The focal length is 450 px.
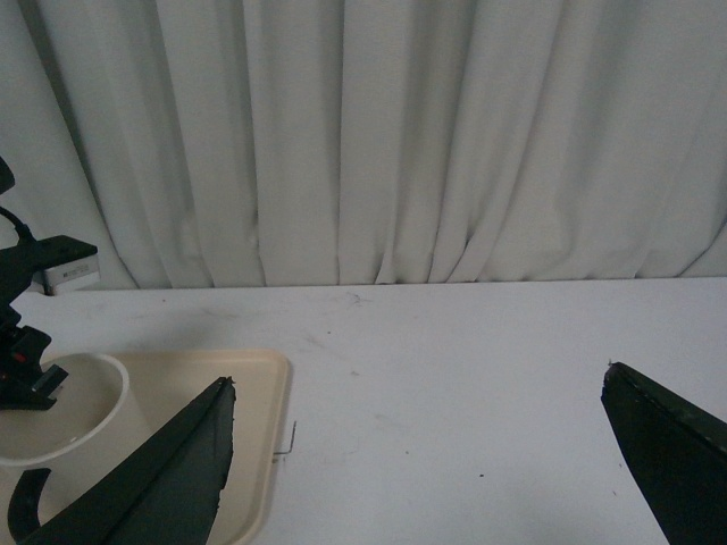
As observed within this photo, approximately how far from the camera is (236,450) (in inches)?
15.49

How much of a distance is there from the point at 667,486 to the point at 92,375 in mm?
371

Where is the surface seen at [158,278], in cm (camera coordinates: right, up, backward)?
(-28.3, -0.1, -62.0)

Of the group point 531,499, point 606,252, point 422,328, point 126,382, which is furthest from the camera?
point 606,252

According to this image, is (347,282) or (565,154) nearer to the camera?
(565,154)

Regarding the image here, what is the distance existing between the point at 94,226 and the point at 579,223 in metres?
0.615

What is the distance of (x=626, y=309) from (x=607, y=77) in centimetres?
28.6

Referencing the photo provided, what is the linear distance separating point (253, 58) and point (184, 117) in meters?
0.101

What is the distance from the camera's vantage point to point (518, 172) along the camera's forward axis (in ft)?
1.757

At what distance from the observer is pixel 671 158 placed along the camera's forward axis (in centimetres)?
52.3

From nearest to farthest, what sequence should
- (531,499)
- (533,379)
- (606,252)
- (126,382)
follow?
(126,382) < (531,499) < (533,379) < (606,252)

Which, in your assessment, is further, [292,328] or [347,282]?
[347,282]

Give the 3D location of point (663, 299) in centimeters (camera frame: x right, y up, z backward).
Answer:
(40.2, -2.8, -60.1)

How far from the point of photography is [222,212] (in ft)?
1.813

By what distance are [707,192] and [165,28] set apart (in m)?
0.646

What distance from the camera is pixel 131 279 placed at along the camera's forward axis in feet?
2.040

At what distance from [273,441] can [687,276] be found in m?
0.619

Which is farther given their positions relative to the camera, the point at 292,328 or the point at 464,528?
the point at 292,328

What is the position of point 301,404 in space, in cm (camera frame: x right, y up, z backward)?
(-6.1, -12.5, -44.5)

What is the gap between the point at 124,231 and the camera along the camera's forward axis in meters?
0.569

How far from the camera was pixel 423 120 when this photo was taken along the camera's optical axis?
1.657 ft

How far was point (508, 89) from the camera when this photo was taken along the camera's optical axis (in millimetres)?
469

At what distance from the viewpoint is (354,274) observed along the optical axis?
622mm
